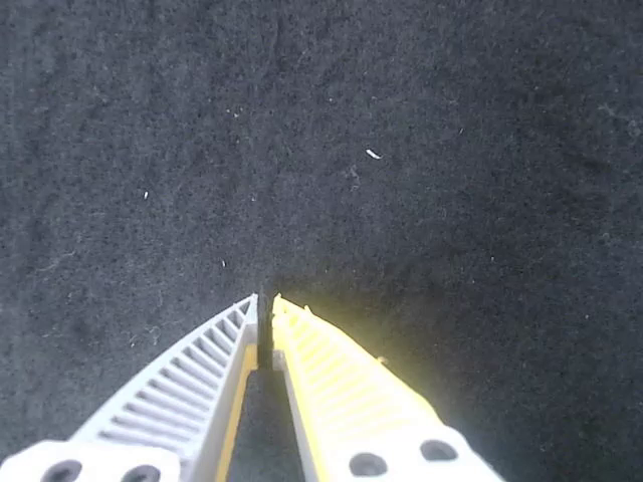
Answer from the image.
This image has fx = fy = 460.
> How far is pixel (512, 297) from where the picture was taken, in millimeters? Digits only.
136
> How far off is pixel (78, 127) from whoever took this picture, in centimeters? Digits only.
13.8
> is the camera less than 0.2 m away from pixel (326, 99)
yes
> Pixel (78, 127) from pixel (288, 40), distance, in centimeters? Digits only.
6.9
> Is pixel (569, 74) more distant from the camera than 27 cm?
no
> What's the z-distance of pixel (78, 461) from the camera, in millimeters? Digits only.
65
